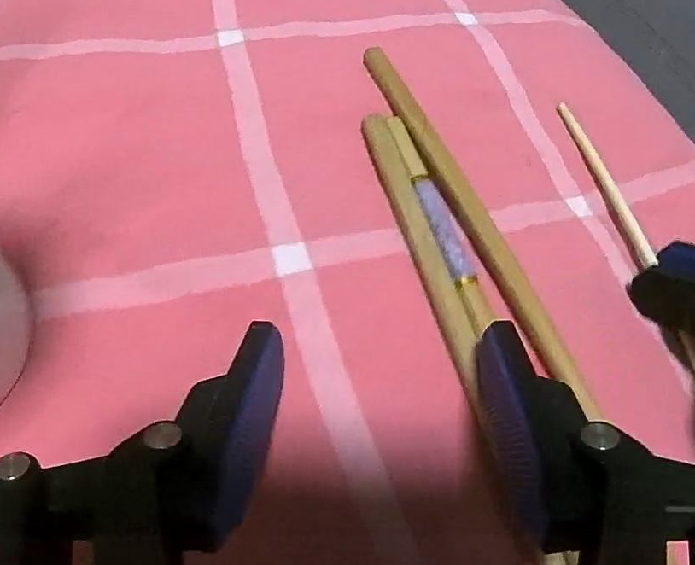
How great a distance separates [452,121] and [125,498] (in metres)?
0.161

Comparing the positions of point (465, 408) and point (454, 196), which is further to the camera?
point (454, 196)

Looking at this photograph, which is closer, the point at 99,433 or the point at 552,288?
the point at 99,433

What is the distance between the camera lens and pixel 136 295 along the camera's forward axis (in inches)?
5.10

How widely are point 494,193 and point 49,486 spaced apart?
0.151m

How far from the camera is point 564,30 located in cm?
22.7

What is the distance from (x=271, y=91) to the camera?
6.80 inches

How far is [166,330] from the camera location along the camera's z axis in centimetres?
12.7

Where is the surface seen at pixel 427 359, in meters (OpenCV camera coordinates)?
(0.020, 0.020, 0.133)

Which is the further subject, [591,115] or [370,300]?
[591,115]

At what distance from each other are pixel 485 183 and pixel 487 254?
0.032 metres

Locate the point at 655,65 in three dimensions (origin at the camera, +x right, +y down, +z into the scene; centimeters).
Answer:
(47.3, -31.9, 65.1)

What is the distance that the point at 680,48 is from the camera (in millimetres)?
598

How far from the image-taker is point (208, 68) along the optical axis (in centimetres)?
17.3

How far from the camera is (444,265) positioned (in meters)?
0.143

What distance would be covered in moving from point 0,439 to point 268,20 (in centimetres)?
17.8

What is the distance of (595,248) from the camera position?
0.538 ft

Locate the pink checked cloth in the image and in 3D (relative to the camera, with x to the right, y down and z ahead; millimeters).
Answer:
(170,104), at (-60, -58, 161)
